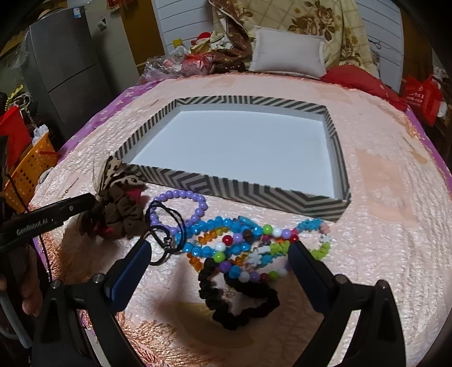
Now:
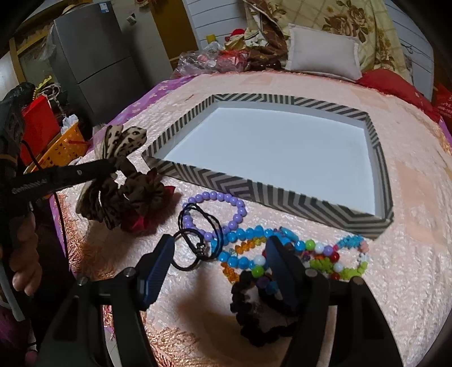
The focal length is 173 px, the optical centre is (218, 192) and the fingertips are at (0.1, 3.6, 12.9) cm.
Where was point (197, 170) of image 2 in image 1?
[159, 170]
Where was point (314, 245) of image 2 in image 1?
[271, 230]
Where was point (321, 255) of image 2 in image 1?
[280, 238]
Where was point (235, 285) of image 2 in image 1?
[201, 273]
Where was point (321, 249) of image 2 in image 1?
[279, 233]
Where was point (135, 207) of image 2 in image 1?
[106, 212]
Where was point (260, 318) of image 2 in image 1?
[230, 302]
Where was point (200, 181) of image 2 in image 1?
[164, 181]
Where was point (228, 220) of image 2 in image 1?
[190, 214]
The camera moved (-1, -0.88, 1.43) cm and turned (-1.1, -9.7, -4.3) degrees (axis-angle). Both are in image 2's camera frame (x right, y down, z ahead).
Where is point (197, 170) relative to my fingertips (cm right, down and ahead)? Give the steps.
Match in image 1: (159, 170)
Lens distortion: small
Corrected for the turn = (159, 170) rotated by (1.1, 9.7, 4.3) degrees = (192, 164)
Parallax in y = 164 - 170 = -6 px, too small to triangulate
Estimated depth ≈ 19.0 cm
Right of the camera = (x - centre x) × depth / focal length = (197 - 218) × 19.0 / 173 = -2.3 cm
Down from the camera = (y - centre y) × depth / focal length = (170 - 192) × 19.0 / 173 = -2.4 cm
From the fingertips = (right, down, depth) - fingertips = (-2.3, -2.4, 19.0) - (0.1, 3.6, 12.9) = (-2.4, -6.0, 6.1) cm
Would the fingertips close on that exact spot? no
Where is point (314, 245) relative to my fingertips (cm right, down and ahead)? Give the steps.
Match in image 1: (271, 230)
Lens distortion: too large to triangulate
Estimated depth ≈ 11.9 cm
Right of the camera ≈ 7.7 cm
Down from the camera ≈ 4.2 cm
From the fingertips = (right, down, depth) - fingertips = (7.7, 4.2, 11.9) - (0.1, 3.6, 12.9) = (7.6, 0.6, -1.0) cm
Would the fingertips close on that exact spot? no
